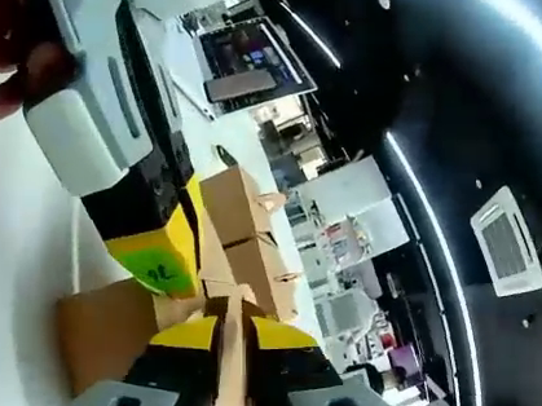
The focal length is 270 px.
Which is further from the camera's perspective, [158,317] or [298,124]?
[298,124]

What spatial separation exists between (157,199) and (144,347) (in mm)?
72

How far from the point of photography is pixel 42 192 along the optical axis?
13.3 cm

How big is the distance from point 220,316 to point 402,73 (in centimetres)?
361.2

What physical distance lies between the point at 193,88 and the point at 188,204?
1.605ft

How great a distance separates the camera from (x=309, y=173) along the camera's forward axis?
5534 mm

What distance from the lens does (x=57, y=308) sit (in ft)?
0.38

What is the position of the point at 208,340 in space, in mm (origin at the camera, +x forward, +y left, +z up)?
(86, 20, -49)

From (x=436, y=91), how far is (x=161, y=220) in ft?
10.50

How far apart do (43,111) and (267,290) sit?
0.845 ft

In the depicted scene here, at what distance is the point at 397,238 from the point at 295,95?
12.770 feet

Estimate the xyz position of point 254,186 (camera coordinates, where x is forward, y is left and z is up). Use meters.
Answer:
(0.364, 0.022, 0.022)

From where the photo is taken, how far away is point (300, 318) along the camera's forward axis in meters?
0.75

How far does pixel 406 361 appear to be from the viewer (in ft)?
7.62

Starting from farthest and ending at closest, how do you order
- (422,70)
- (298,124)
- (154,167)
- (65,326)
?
1. (298,124)
2. (422,70)
3. (65,326)
4. (154,167)

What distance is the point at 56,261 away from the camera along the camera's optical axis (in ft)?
0.42

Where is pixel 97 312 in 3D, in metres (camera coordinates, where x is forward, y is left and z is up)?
(0.111, 0.086, -0.058)

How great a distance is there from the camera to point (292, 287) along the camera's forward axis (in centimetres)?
33.8

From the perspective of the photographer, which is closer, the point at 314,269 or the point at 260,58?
the point at 260,58

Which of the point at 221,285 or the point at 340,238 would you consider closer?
the point at 221,285

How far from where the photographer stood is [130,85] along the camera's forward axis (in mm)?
74

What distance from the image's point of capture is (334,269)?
12.442ft

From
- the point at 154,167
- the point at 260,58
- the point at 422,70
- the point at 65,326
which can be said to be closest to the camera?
the point at 154,167
